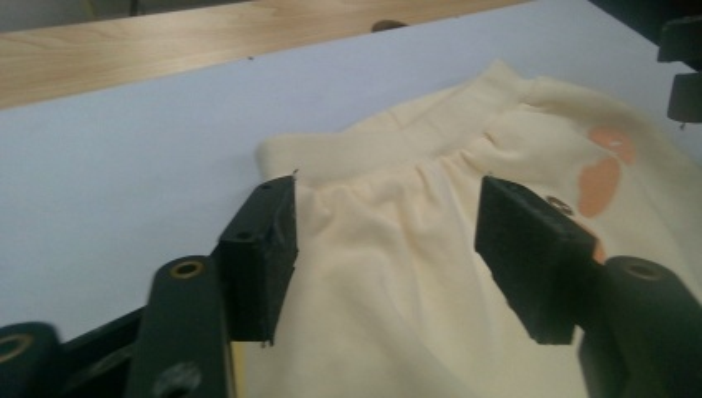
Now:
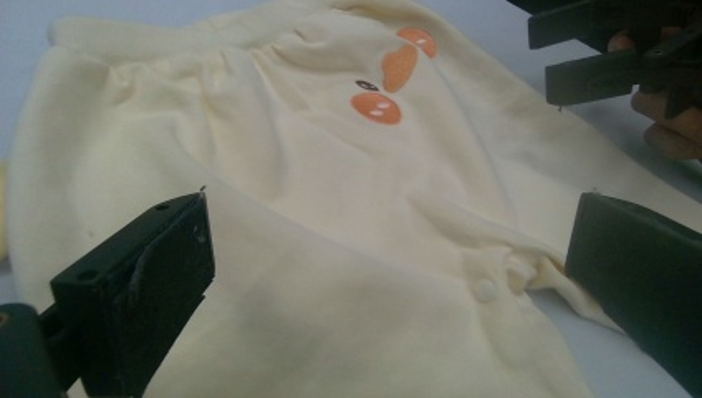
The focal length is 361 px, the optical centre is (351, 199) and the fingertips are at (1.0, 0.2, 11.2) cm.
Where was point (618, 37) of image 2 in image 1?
out of view
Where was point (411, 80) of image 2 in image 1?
[613, 203]
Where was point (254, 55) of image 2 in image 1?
[443, 164]
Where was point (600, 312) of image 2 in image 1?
out of view
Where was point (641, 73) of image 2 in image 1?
out of view
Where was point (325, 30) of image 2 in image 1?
[520, 138]
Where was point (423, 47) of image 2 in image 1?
[617, 152]
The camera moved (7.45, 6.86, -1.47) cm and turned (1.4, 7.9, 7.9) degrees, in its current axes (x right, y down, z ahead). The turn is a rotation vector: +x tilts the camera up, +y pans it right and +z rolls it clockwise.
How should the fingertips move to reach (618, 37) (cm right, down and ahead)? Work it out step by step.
Match in image 1: out of view, so can't triangulate
Depth ~ 22.4 cm
Right of the camera ~ 16.8 cm
Down from the camera ~ -10.2 cm
Offset = (right, down, depth) - fingertips = (16.8, -10.2, 22.4) - (1.0, 0.2, 11.2) = (15.8, -10.4, 11.2) cm
Between the fingers? no
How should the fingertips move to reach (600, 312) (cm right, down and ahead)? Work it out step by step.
Match in image 1: out of view, so can't triangulate
Depth ~ 16.6 cm
Right of the camera ~ 11.6 cm
Down from the camera ~ 5.3 cm
Offset = (right, down, depth) - fingertips = (11.6, 5.3, 16.6) - (1.0, 0.2, 11.2) = (10.6, 5.1, 5.4) cm
Between the fingers? no
